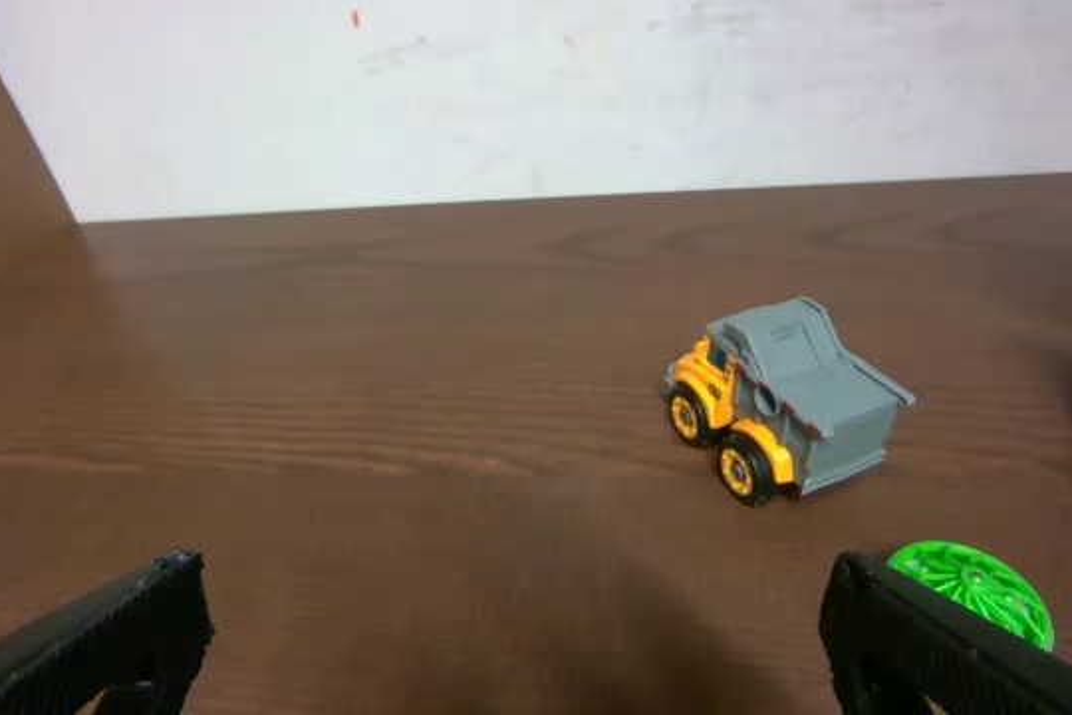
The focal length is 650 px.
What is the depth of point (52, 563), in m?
0.312
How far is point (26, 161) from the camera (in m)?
0.624
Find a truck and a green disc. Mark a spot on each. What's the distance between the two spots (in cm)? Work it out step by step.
Truck: at (781, 400), depth ≈ 26.6 cm
Green disc: at (961, 572), depth ≈ 23.3 cm
Gap in the image plane ≈ 8.1 cm
Depth gap = 26.6 - 23.3 = 3.3 cm
Distance = √(gap in the image plane² + depth gap²) = √(8.1² + 3.3²) = 8.7 cm
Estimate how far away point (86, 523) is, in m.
0.330
